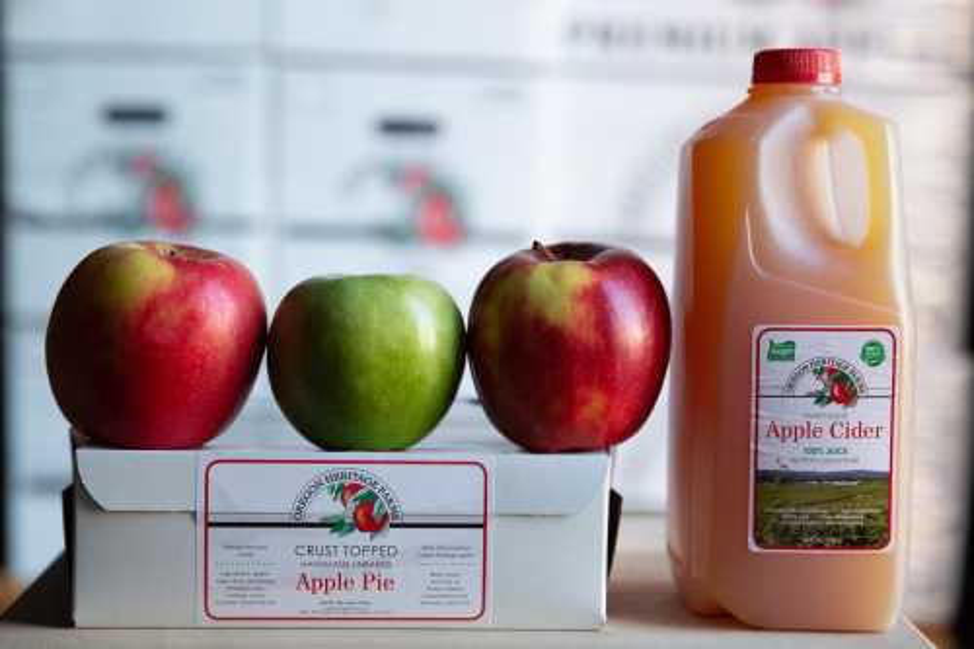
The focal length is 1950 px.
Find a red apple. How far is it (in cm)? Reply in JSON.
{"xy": [154, 343], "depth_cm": 82.6}
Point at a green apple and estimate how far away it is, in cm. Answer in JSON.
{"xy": [365, 359], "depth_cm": 83.4}
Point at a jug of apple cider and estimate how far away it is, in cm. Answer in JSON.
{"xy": [789, 357], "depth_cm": 83.1}
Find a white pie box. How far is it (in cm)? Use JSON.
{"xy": [168, 534], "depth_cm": 82.8}
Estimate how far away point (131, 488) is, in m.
0.82
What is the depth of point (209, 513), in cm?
82.6
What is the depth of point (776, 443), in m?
0.83
